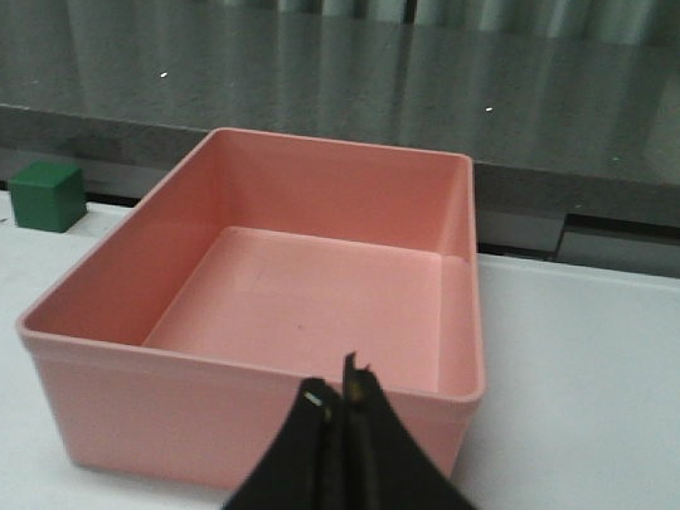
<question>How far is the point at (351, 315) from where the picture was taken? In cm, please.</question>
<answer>50.4</answer>
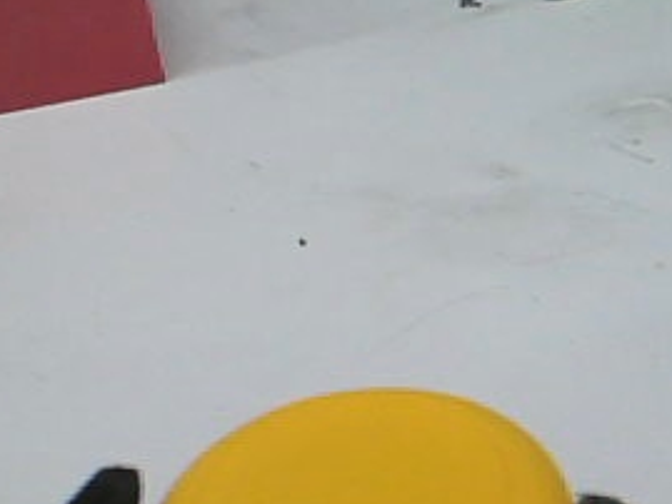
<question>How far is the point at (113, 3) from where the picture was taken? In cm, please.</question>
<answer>29.4</answer>
